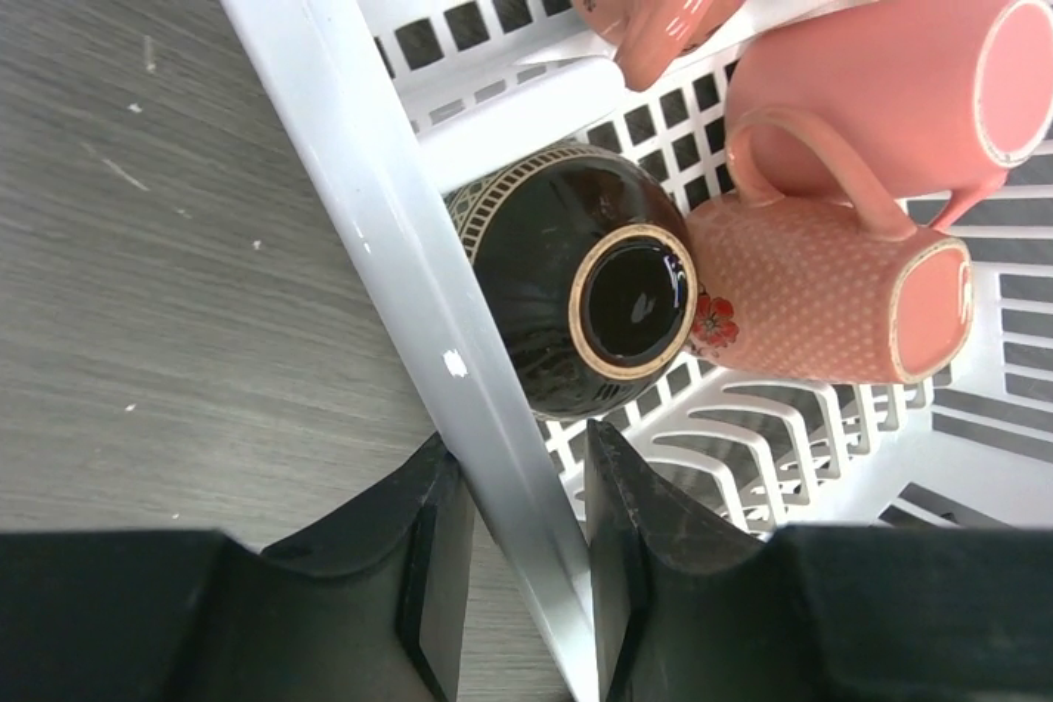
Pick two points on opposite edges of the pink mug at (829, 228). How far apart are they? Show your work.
Actual size ≈ 9.2 cm
Endpoints: (829, 126), (829, 380)
Apparent size = 380 − 126 = 254 px
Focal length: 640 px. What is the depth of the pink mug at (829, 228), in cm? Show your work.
Distance from the camera = focal length × actual size ÷ apparent size = 640 × 9.2 ÷ 254 = 23.2 cm
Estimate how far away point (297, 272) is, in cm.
24.1
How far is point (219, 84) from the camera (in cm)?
21.6
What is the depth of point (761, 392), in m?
0.33
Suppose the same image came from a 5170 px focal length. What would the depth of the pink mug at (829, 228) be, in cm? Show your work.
Distance from the camera = focal length × actual size ÷ apparent size = 5170 × 9.2 ÷ 254 = 187.3 cm
